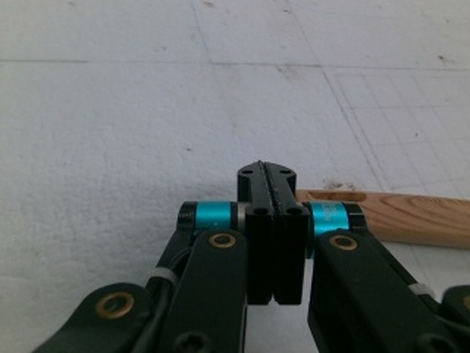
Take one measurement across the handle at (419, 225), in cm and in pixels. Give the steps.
True size ≈ 1.8 cm
Edges: (418, 243), (423, 196)
Size in pixels = √((423 - 418)² + (243 - 196)²) = 47 px
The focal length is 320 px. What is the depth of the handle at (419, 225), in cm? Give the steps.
Depth = focal length × true size / size in pixels = 320 × 1.8 / 47 = 12.3 cm
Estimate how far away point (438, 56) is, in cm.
22.2
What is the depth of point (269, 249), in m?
0.07
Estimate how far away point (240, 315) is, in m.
0.05
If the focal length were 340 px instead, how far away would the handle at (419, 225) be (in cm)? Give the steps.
Depth = focal length × true size / size in pixels = 340 × 1.8 / 47 = 13.0 cm
